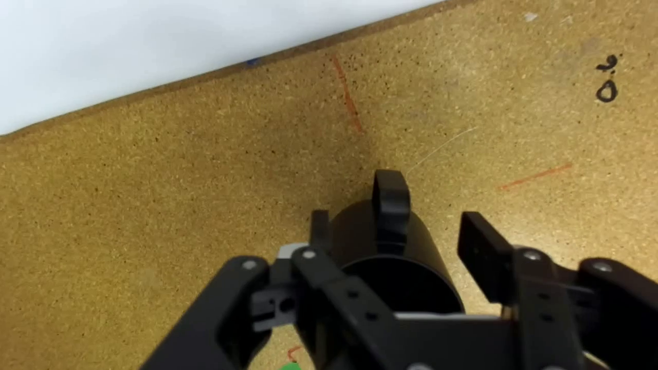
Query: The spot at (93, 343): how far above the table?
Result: about 0.0 centimeters
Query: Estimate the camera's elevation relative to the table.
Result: about 27.5 centimeters
